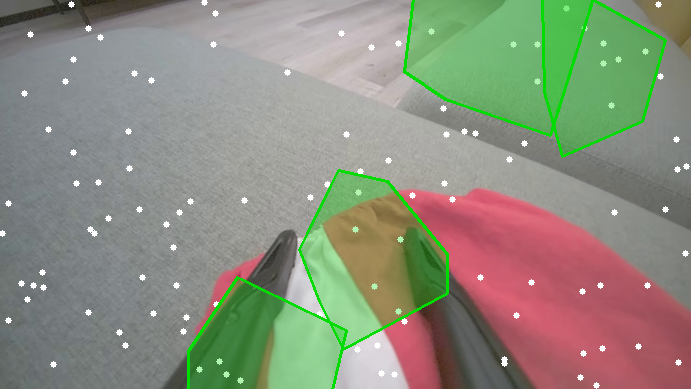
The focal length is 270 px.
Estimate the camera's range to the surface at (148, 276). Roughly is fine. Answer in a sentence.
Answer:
The image puts the surface at (148, 276) at a depth of 0.12 m.
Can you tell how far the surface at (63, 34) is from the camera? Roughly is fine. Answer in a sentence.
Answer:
The range from the camera to the surface at (63, 34) is 1.19 m.
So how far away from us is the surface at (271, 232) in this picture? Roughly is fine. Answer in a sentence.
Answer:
From the viewpoint of this photo, the surface at (271, 232) is 0.14 m away.
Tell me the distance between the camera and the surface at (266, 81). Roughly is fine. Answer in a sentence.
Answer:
Seen from the camera, the surface at (266, 81) lies at a depth of 0.26 m.
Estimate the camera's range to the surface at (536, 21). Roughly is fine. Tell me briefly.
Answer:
The surface at (536, 21) sits 0.55 m from the camera.
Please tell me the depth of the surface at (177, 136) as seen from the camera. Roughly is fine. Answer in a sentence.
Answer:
The surface at (177, 136) lies at roughly 0.19 m from the camera.
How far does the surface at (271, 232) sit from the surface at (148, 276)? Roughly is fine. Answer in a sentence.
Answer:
The 3D distance between the surface at (148, 276) and the surface at (271, 232) comes to 0.06 m.
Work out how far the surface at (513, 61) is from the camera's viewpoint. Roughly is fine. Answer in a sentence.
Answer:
In camera coordinates, the surface at (513, 61) has a depth of 0.40 m.
